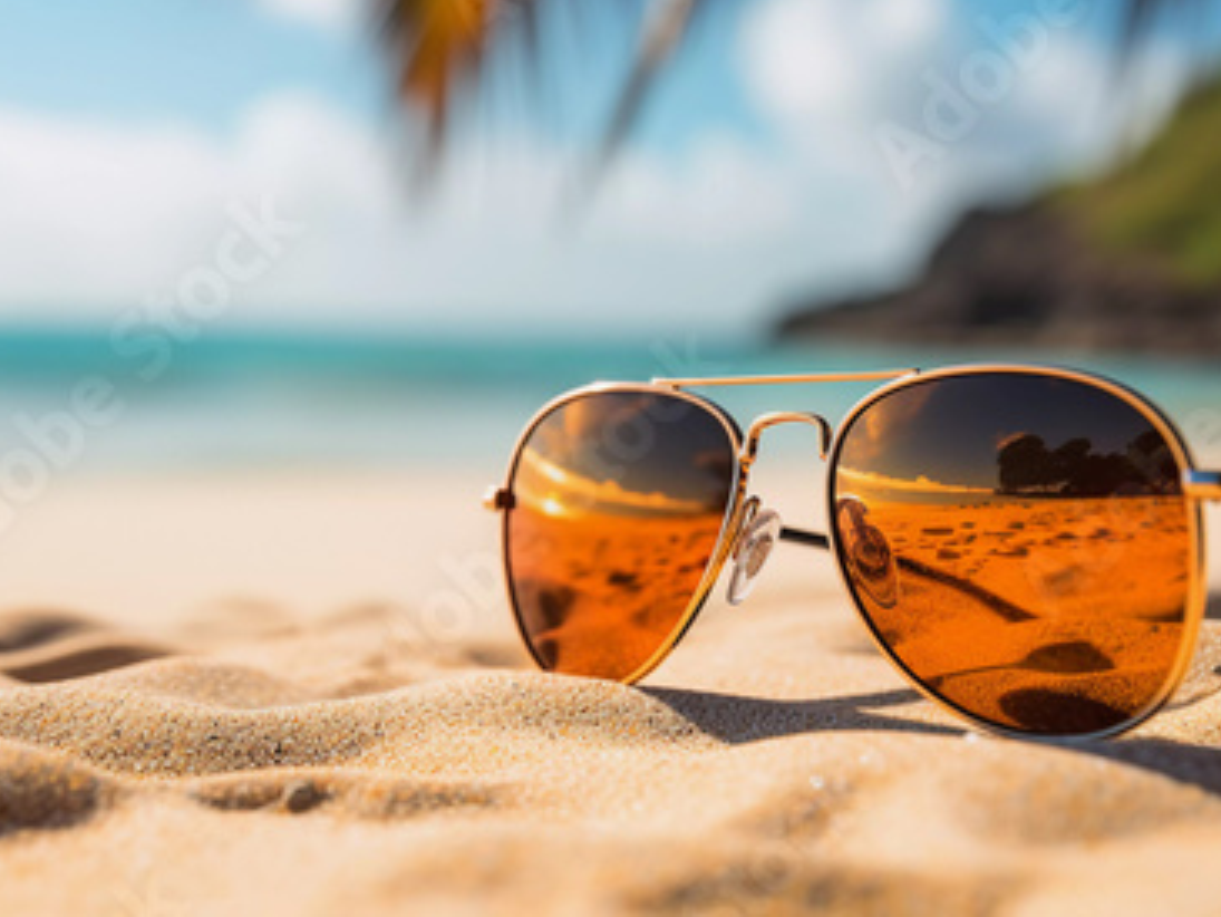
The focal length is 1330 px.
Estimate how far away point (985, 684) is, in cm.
20.2
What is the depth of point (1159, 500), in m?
0.185
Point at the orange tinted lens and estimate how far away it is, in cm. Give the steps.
Location: (1018, 547)
Opposite edges: (878, 399), (1162, 697)
Span in the image = √((1162 − 878)² + (697 − 399)²) = 412 px
Actual span ≈ 6.1 cm
Depth = focal length × actual span / span in the image = 1330 × 6.1 / 412 = 19.7 cm
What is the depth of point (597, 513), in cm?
24.7
